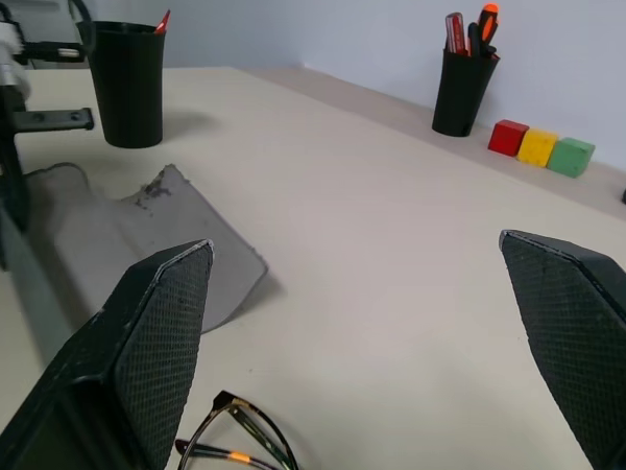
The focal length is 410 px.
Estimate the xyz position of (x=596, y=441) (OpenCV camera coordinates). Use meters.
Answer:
(0.047, 0.034, 0.068)

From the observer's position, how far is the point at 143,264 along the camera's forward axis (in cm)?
7.7

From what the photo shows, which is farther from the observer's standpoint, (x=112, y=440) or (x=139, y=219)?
(x=139, y=219)

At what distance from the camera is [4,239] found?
259 millimetres

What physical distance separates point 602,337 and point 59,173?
15.40 inches

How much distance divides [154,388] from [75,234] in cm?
26.6

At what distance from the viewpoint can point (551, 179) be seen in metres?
0.52

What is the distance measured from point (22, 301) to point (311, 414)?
0.569ft

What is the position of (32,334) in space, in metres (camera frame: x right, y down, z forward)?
(-0.144, 0.051, 0.213)

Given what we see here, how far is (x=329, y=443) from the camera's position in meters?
0.18

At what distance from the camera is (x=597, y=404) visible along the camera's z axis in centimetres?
6.8

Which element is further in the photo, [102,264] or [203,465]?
[102,264]

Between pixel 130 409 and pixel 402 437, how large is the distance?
0.15m

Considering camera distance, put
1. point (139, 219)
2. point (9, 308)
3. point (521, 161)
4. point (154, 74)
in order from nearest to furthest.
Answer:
point (9, 308), point (139, 219), point (154, 74), point (521, 161)

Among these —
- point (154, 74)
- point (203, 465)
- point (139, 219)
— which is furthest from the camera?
point (154, 74)

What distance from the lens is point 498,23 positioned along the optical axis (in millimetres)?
580

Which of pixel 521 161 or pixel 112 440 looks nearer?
pixel 112 440

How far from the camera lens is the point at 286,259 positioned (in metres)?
0.29

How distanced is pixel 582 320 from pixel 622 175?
2.059 ft

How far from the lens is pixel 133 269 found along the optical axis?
2.94 inches

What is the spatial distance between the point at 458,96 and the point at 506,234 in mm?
566

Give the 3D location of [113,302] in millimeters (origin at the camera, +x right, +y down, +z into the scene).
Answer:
(-32, 11, 67)

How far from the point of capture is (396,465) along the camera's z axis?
6.88 inches
